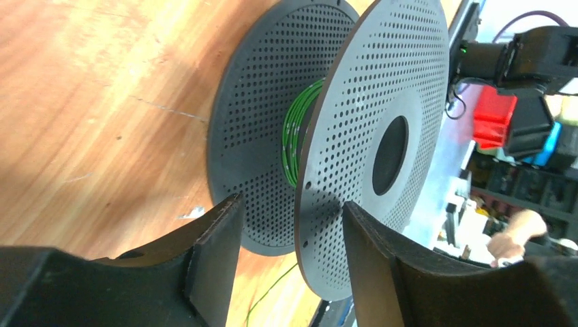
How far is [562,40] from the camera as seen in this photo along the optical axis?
36.9cm

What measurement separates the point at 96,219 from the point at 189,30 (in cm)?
9.2

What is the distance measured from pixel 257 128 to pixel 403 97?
0.090 meters

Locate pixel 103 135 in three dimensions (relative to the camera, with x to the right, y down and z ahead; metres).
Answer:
(-0.077, -0.012, 0.118)

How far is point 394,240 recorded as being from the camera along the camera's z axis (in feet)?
0.299

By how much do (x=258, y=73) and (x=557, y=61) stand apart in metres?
0.415

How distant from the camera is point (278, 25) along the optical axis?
170 millimetres

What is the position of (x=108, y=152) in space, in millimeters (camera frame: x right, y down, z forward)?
(-77, -6, 121)

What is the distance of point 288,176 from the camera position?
21.2 cm

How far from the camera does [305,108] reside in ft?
0.622

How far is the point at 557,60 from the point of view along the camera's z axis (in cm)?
36.9

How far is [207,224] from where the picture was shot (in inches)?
4.00

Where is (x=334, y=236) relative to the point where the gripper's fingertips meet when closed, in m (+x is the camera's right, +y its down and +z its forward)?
(0.022, 0.019, 0.006)

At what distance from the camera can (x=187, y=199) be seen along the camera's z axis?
0.158 meters

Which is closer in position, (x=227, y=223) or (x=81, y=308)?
(x=81, y=308)

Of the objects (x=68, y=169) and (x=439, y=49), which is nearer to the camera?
(x=68, y=169)

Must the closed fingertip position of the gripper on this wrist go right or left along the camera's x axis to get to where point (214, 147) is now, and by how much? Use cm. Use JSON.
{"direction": "left", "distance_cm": 4.3}

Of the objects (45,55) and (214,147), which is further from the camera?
(214,147)

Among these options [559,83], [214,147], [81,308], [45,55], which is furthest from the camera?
[559,83]

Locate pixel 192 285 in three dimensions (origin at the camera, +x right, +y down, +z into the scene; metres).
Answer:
(-0.027, 0.031, 0.076)

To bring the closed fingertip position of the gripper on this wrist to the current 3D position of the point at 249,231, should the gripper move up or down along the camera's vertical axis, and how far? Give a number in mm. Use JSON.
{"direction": "down", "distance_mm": 26}

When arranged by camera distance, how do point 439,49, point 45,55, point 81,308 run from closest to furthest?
point 81,308, point 45,55, point 439,49

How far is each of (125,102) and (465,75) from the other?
0.495 m

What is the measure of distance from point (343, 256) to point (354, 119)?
8.2cm

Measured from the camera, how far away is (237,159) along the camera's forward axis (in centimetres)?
17.5

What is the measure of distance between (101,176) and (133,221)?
0.027m

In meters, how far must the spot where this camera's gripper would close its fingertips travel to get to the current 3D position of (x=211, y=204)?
0.053
